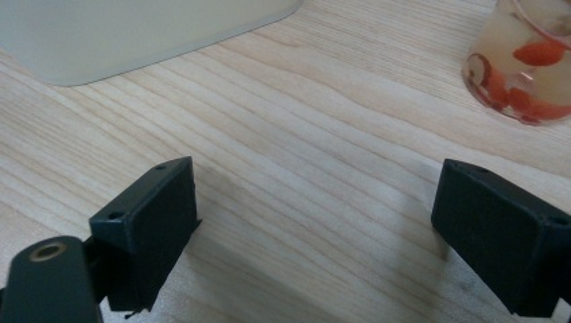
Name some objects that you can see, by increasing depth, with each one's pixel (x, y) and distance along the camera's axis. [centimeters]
clear cup with strawberries: [519, 66]; 10.4 cm
white plastic container: [61, 42]; 11.3 cm

